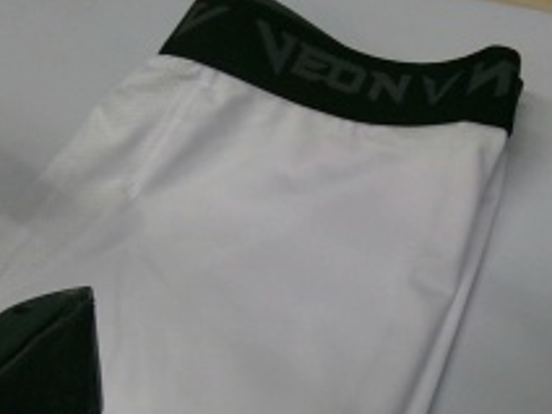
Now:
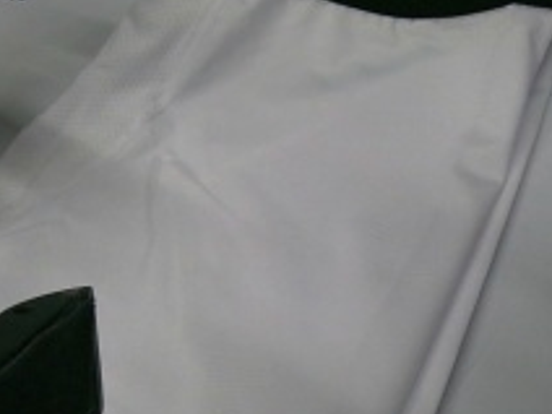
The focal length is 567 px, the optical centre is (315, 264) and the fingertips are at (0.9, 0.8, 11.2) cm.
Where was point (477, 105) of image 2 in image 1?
[430, 216]
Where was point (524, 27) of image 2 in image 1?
[474, 144]
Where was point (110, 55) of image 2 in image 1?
[81, 147]
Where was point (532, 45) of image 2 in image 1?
[481, 162]
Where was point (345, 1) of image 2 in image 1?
[308, 103]
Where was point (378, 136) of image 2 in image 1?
[339, 240]
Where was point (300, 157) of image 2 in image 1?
[265, 258]
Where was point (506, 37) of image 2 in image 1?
[458, 152]
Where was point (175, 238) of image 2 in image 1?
[144, 337]
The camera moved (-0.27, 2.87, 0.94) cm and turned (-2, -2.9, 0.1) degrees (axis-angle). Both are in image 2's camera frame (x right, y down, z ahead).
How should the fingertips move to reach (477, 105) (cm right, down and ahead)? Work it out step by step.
Same point in image 1: (430, 216)
Lens distortion: small
Corrected for the turn = (430, 216) rotated by (2, 2.9, -0.1) degrees = (461, 195)
Shift in y = 195 - 105 = 90 px
Pixels from centre = 195 - 264 = -69 px
Depth = (focal length · move down - pixels from centre · move ahead) / shift = (567 · 2.87 - (-69) · 0.94) / 90 = (1627.29 - (-64.86)) / 90 = 1692.15 / 90 = 18.8 cm
Right of the camera = (x - centre x) · depth / focal length = (477 - 315) · 18.8 / 567 = 5.4 cm
Down from the camera = (y - centre y) · depth / focal length = (105 - 264) · 18.8 / 567 = -5.3 cm
Offset = (right, down, depth) - fingertips = (5.4, -5.3, 18.8) - (0.9, 0.8, 11.2) = (4.5, -6.1, 7.6) cm
Would closing now pinch that exact spot? no
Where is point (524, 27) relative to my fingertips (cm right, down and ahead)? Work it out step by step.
Same point in image 1: (474, 144)
Lens distortion: small
Corrected for the turn = (474, 144) rotated by (2, 2.9, -0.1) degrees = (507, 121)
Shift in y = 121 - 27 = 94 px
Pixels from centre = 121 - 264 = -143 px
Depth = (focal length · move down - pixels from centre · move ahead) / shift = (567 · 2.87 - (-143) · 0.94) / 94 = (1627.29 - (-134.42)) / 94 = 1761.71 / 94 = 18.7 cm
Right of the camera = (x - centre x) · depth / focal length = (524 - 315) · 18.7 / 567 = 6.9 cm
Down from the camera = (y - centre y) · depth / focal length = (27 - 264) · 18.7 / 567 = -7.8 cm
Offset = (right, down, depth) - fingertips = (6.9, -7.8, 18.7) - (0.9, 0.8, 11.2) = (6.0, -8.6, 7.5) cm
Would closing now pinch that exact spot? no
